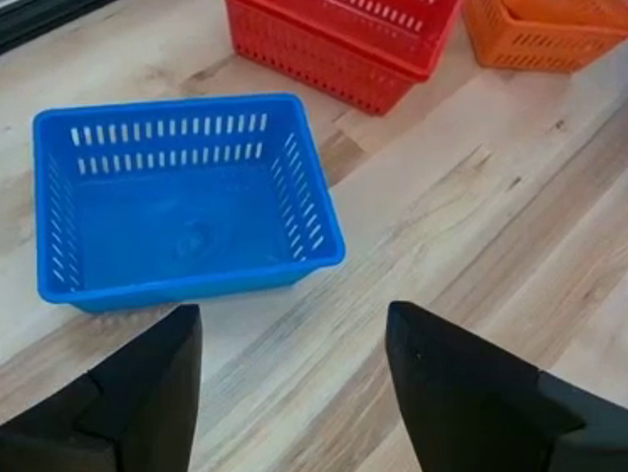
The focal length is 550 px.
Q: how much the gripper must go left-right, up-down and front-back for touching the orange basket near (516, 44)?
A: right: 202 mm, up: 51 mm, forward: 353 mm
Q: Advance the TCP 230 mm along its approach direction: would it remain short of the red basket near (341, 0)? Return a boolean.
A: true
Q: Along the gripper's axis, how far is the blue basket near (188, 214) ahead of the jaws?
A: ~236 mm
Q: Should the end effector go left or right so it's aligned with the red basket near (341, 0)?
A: right
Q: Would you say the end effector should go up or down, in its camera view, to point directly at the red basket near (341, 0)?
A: up
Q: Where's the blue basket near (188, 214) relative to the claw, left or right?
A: left
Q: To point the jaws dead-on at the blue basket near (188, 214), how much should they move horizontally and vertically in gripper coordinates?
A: left: 46 mm, down: 51 mm
